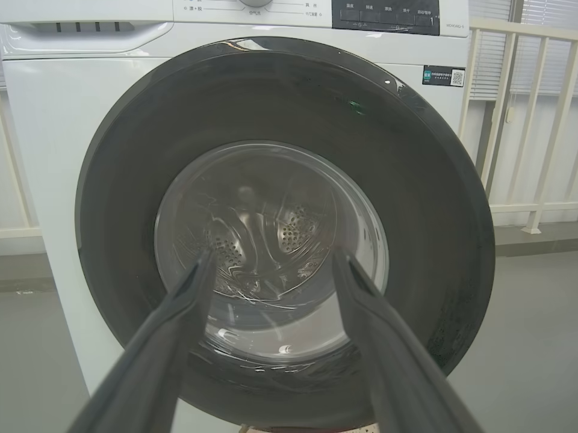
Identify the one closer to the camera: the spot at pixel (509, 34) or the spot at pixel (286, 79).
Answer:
spot at pixel (286, 79)
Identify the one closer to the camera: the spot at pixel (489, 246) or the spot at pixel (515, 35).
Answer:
spot at pixel (489, 246)
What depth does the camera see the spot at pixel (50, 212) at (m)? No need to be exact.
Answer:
0.40
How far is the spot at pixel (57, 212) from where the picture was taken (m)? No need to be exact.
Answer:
0.40
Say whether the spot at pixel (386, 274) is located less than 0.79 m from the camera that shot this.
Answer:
Yes.
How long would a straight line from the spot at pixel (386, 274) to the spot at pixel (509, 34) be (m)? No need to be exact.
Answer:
1.46
